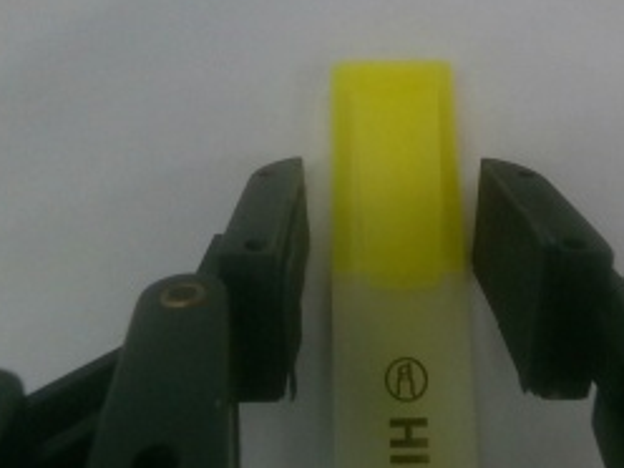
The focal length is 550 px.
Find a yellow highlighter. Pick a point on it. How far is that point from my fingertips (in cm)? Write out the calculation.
Where the fingertips would meet: pixel (386, 207), depth ~ 11.4 cm
Yellow highlighter: pixel (396, 172), depth ~ 10.0 cm
Ahead = object depth - fingertip depth = 10.0 - 11.4 = -1.4 cm
Right of the fingertips ~ 0.1 cm
Down from the fingertips ~ -0.7 cm
Total distance = sqrt(ahead**2 + right**2 + down**2) = sqrt((-1.4)**2 + 0.1**2 + (-0.7)**2) = 1.6 cm
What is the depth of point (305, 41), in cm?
11.5
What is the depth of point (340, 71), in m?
0.106
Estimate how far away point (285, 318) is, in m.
0.072
